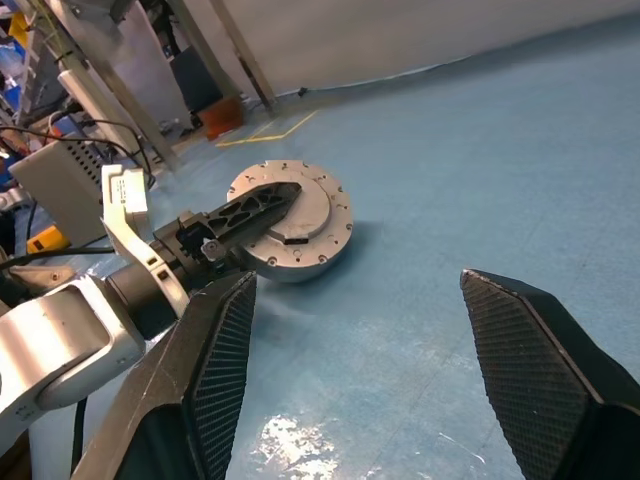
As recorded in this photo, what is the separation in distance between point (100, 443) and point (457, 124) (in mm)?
421

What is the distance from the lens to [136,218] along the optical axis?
0.812 feet

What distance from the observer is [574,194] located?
23.9 centimetres

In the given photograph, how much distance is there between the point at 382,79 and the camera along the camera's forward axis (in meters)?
0.69

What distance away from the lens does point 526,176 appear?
0.913 ft

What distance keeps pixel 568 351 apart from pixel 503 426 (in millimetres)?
27

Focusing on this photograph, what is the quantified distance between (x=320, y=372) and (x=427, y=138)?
0.939 ft

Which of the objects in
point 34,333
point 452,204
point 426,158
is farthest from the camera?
point 426,158

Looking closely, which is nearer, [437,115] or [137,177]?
[137,177]

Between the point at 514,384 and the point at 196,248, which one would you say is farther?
the point at 196,248

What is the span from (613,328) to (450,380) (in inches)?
2.80

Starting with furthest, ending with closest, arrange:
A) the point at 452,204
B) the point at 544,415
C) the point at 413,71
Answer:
the point at 413,71 → the point at 452,204 → the point at 544,415

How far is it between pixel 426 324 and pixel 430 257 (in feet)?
0.18

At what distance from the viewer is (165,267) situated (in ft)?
0.76

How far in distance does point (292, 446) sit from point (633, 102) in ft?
1.10

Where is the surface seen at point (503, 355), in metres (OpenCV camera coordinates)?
(0.040, 0.024, 0.082)

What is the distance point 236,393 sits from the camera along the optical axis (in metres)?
0.08

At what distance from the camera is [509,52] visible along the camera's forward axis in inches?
19.68

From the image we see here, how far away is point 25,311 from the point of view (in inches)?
7.68

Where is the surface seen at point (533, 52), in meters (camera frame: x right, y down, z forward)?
(0.258, -0.222, 0.460)

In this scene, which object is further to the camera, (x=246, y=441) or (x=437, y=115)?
(x=437, y=115)

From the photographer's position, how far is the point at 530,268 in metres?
0.21

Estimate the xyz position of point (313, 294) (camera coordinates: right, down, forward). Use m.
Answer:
(-0.001, 0.039, 0.282)
